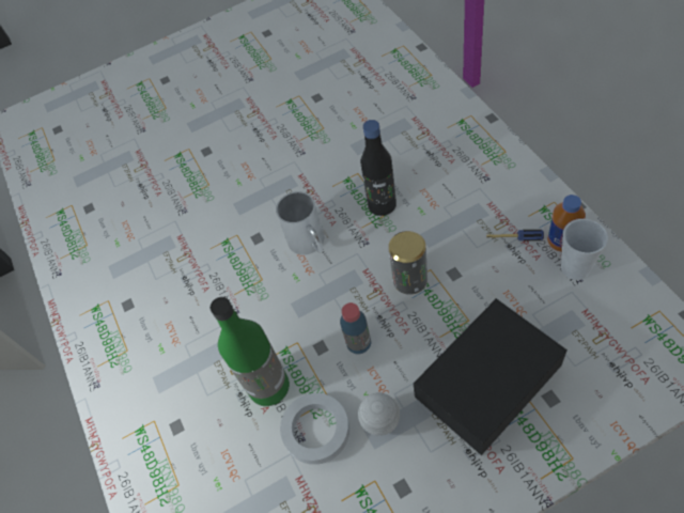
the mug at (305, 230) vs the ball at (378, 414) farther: the mug
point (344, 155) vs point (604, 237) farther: point (344, 155)
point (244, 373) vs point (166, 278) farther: point (166, 278)
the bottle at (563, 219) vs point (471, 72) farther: point (471, 72)
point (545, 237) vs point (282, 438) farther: point (545, 237)
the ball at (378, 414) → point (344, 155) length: 62 centimetres
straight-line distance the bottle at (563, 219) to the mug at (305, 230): 47 centimetres
